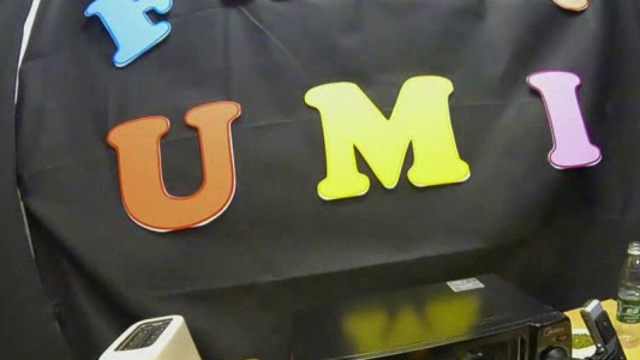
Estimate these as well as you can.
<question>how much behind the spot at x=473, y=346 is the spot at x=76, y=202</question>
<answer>41 cm</answer>
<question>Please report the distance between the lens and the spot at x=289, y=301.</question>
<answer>73 cm</answer>
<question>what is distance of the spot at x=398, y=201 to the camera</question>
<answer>75 cm</answer>
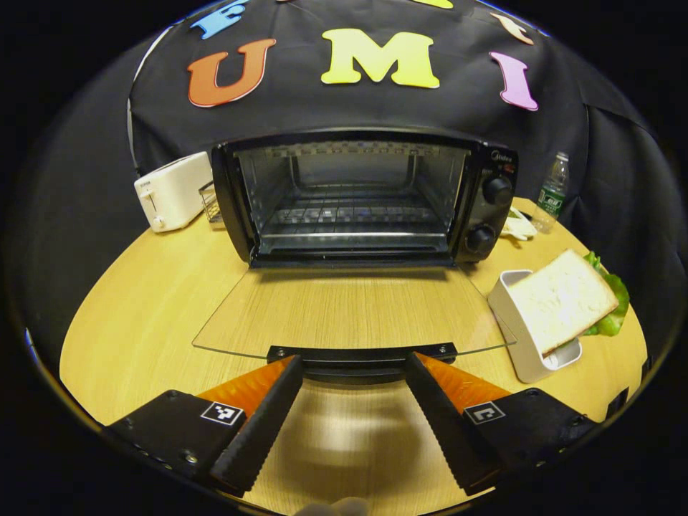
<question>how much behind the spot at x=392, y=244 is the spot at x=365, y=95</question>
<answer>16 cm</answer>
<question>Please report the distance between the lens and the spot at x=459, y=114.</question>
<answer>44 cm</answer>
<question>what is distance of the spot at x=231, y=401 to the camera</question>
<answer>8 cm</answer>
